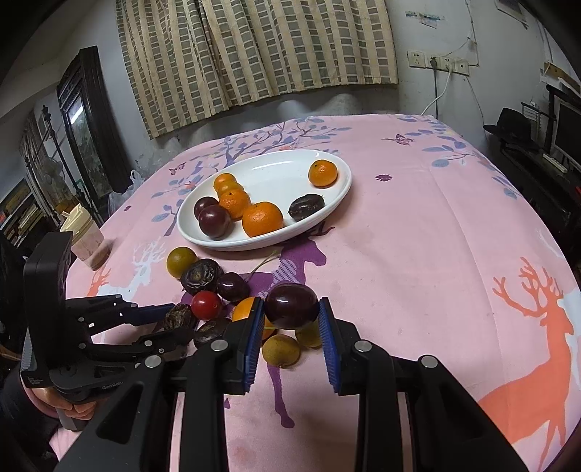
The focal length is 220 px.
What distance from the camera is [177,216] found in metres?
0.290

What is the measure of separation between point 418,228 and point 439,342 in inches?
5.09

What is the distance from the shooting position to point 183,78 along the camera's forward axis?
2.538ft

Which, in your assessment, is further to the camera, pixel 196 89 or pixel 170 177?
pixel 196 89

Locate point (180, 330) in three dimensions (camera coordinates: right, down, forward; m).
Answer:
(-0.100, 0.075, 0.173)

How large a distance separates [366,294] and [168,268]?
8.58 inches

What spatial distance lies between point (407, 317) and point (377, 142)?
0.396 metres

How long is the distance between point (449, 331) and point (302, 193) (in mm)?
258

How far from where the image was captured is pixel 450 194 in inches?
9.34

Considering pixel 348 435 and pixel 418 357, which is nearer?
pixel 348 435

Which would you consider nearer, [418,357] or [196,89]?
[418,357]

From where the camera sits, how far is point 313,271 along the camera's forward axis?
0.214 meters

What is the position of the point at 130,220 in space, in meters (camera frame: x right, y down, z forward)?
(-0.377, -0.062, 0.423)

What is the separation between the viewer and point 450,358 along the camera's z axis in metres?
0.117

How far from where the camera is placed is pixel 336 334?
0.087 meters

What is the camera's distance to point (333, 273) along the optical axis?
205mm

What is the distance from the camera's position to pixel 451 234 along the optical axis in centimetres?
19.5
